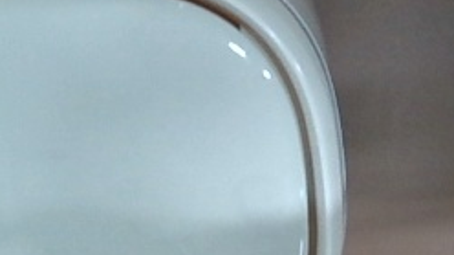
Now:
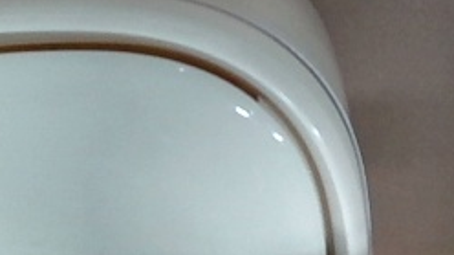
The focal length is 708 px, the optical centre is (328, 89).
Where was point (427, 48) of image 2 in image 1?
[402, 6]
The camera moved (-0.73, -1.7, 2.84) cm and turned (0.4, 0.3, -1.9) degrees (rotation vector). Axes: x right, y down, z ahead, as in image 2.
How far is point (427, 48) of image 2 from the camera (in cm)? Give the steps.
Same point in image 1: (402, 6)
Lens distortion: small
Without the rotation = (402, 6) rotated by (-0.4, -0.3, 1.9) degrees = (401, 13)
Disparity in y = 13 - 48 = -35 px
Pixels from centre = 13 - 89 = -76 px
Depth = (focal length * move down - pixels from centre * move ahead) / disparity = (708 * (-1.7) - (-76) * 2.84) / (-35) = (-1203.6 - (-215.84)) / (-35) = -987.76 / (-35) = 28.2 cm
